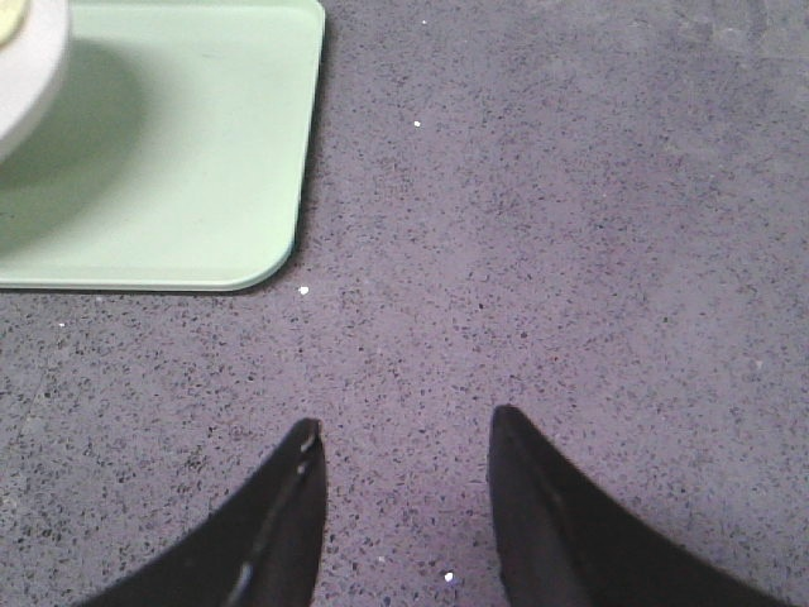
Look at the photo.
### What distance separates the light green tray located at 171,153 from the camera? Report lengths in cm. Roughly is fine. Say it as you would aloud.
thirty-nine centimetres

